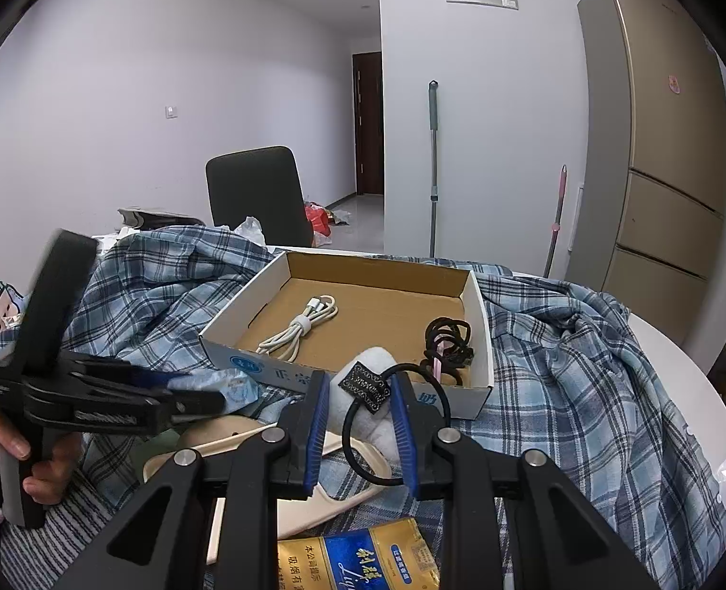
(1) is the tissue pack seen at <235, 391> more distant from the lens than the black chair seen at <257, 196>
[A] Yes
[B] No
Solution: B
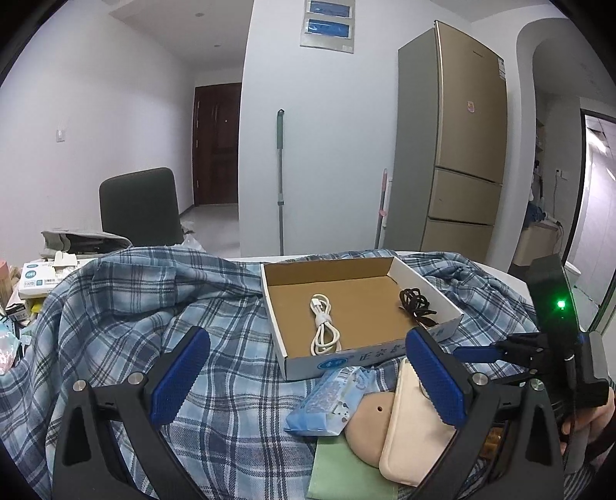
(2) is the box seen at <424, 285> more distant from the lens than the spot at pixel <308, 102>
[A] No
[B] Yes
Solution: A
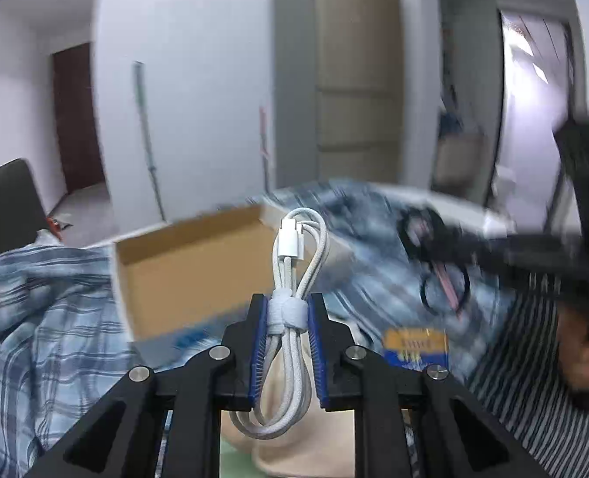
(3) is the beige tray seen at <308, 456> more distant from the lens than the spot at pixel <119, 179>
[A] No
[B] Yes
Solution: A
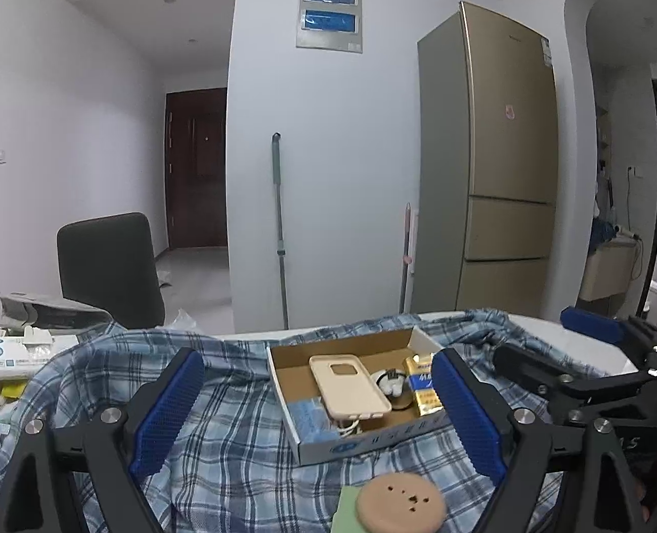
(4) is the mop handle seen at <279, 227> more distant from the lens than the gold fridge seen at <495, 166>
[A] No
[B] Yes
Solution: B
